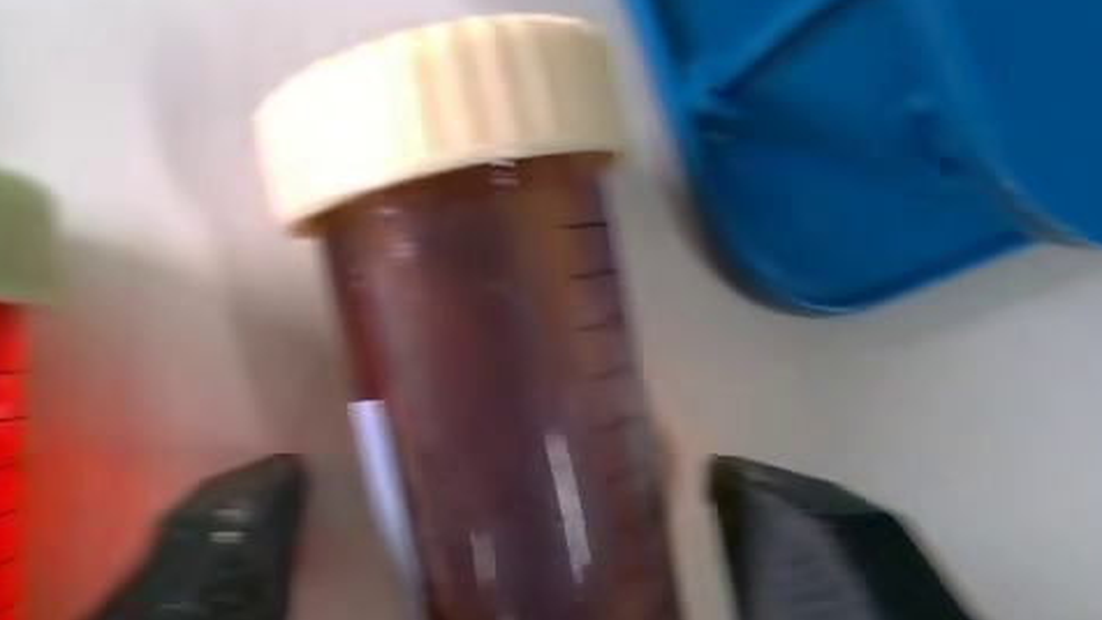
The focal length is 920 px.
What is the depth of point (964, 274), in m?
0.124
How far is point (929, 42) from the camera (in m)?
0.067
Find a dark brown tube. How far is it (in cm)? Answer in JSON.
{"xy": [475, 276], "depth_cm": 8.2}
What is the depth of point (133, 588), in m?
0.079
